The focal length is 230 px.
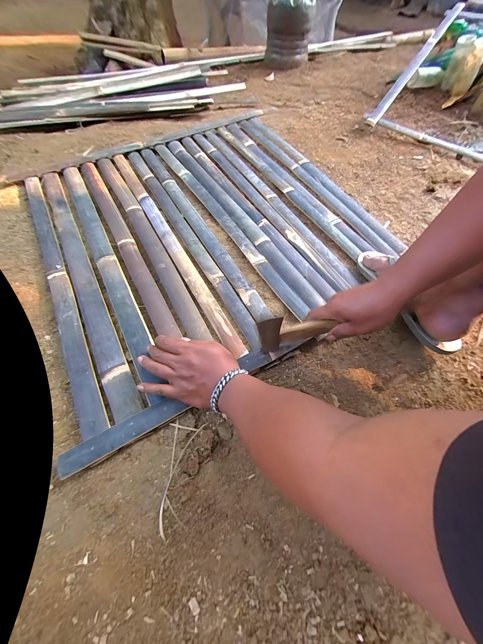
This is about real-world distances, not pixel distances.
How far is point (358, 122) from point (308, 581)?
1.35 meters

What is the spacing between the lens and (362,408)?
0.39 m

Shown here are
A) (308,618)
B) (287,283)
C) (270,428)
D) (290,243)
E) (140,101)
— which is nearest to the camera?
(270,428)

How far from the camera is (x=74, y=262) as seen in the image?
0.51 m

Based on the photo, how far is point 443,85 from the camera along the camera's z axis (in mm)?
1042

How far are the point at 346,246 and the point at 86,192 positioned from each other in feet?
2.40

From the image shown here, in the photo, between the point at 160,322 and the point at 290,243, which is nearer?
the point at 160,322

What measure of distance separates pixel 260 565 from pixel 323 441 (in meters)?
0.26

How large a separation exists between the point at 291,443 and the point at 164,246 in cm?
51.4

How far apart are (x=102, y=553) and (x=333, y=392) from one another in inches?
15.37

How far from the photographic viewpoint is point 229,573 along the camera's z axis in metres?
0.28

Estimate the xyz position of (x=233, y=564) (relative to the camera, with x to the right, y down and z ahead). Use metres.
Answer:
(-0.010, 0.300, 0.284)

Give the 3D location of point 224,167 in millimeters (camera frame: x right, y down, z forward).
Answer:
(-53, -489, 732)

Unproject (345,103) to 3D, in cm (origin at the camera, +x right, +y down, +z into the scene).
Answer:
(48.5, -102.2, 108.0)

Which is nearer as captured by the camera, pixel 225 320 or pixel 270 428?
pixel 270 428

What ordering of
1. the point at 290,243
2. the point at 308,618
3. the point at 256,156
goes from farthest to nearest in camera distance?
the point at 256,156
the point at 290,243
the point at 308,618

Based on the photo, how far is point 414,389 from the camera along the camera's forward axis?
412mm

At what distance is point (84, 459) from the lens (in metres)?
0.32

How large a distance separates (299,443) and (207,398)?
0.21 meters

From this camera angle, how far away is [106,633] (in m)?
0.25

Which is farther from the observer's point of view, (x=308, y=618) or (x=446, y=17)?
(x=446, y=17)

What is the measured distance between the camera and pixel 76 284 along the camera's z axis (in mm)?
482

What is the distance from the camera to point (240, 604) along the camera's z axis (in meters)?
0.27
